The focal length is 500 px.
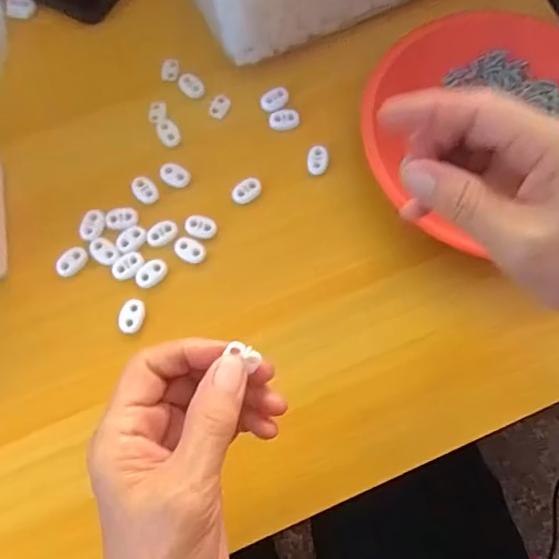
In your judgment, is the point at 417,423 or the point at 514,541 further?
the point at 514,541

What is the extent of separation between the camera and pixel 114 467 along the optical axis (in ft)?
0.706

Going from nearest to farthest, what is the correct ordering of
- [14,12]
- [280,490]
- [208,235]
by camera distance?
1. [280,490]
2. [208,235]
3. [14,12]

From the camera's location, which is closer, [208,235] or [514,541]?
[208,235]

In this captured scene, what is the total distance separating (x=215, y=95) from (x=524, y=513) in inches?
31.12

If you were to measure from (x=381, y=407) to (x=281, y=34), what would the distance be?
274 mm

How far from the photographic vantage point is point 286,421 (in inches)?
12.88

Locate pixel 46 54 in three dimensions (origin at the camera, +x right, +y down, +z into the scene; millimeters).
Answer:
(-183, -177, 395)

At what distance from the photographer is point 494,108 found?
221mm

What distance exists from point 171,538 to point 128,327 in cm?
16.2

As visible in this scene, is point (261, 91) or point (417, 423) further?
point (261, 91)

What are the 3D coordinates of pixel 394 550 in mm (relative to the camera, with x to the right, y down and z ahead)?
(105, 245, 455)

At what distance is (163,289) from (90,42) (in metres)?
0.216

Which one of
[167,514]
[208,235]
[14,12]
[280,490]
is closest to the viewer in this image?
[167,514]

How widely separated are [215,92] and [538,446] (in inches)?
30.35

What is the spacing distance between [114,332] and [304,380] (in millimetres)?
131

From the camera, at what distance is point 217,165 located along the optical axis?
37.0cm

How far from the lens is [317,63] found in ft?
1.284

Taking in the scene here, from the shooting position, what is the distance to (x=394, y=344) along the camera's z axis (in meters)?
0.339

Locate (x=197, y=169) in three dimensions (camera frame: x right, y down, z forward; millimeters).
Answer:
(-60, -81, 367)

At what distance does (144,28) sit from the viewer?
1.327 feet

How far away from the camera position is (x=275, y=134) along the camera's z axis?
1.244 ft

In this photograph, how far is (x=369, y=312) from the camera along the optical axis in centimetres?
34.3
